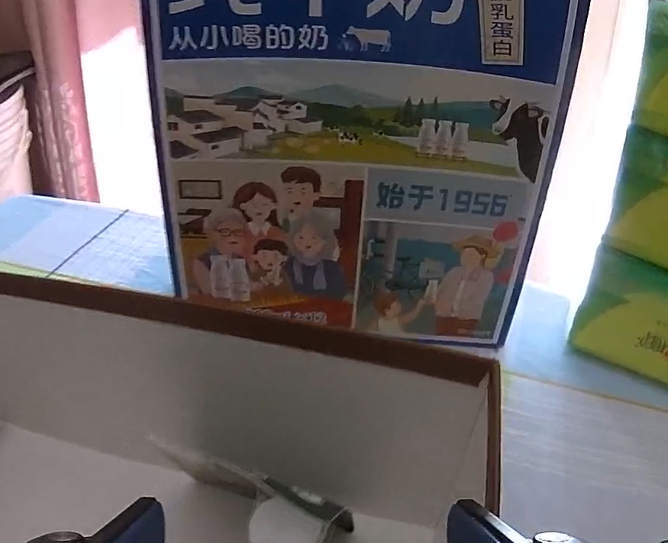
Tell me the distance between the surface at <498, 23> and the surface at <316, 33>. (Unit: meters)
0.090 m
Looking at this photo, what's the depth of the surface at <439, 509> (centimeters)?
25.0 cm
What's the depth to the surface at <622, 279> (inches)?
13.6 in
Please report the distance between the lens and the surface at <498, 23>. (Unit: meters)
0.261 m
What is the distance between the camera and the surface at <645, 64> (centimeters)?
28.5 cm
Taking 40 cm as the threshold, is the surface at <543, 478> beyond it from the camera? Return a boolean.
False
